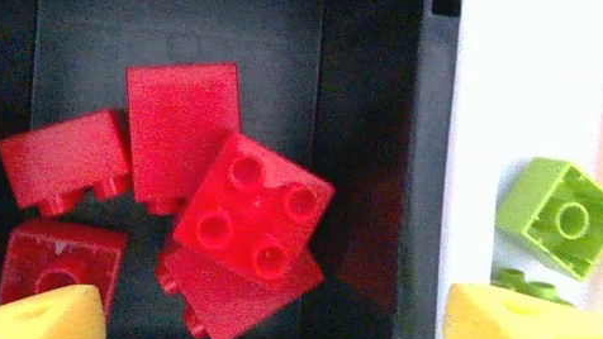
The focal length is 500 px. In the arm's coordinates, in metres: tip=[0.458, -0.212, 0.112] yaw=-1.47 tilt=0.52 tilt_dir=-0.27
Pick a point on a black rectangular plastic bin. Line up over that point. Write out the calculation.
Black rectangular plastic bin: at (449, 134)
Spot straight below the gripper: (245, 264)
Offset right in the image ≈ 0.042 m
Offset up in the image ≈ 0.033 m
Image right, in the arm's axes = (cos(yaw), sin(yaw)) = (cos(-1.47), sin(-1.47)) = (0.101, -0.995)
Image up, in the arm's axes = (-sin(yaw), cos(yaw)) = (0.995, 0.101)
Move = offset right × image right + offset up × image up = 0.042 × (0.101, -0.995) + 0.033 × (0.995, 0.101) = (0.037, -0.038) m
New position = tip + move = (0.458, -0.212) + (0.037, -0.038) = (0.495, -0.250) m
Length of the move = √(0.037² + (-0.038)²) = 0.053 m
Lined up already (within 0.02 m)? 0.053 ≥ 0.02, so no
